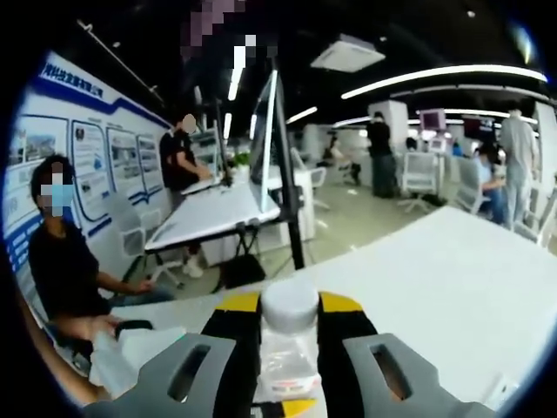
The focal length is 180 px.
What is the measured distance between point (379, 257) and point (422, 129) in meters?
3.225

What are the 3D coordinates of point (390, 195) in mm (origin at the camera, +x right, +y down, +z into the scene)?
(1881, -288, 3010)

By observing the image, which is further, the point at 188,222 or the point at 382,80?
the point at 382,80

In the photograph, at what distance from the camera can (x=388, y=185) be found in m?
2.955

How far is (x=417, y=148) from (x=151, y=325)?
306.2cm

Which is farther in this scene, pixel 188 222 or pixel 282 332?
pixel 188 222

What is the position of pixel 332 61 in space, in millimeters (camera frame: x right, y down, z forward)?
(711, -2380, 2138)

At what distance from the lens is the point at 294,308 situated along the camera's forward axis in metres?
0.085

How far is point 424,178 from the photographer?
205.3cm

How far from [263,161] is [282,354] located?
29.4 centimetres

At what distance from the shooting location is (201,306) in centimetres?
29.8

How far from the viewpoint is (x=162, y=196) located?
3285mm

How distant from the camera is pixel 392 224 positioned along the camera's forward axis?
210.8cm

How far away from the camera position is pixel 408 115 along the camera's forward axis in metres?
3.770

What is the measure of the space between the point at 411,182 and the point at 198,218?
8.723 feet

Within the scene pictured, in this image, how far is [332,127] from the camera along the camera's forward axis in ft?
14.397

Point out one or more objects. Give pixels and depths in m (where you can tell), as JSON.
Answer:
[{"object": "seated person", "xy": [60, 262]}, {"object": "table", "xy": [452, 286]}, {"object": "crumpled white bag", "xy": [130, 353]}, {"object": "white cap", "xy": [288, 314], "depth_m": 0.083}]

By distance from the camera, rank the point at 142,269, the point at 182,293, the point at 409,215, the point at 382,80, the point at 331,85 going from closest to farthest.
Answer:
the point at 182,293 → the point at 142,269 → the point at 409,215 → the point at 382,80 → the point at 331,85
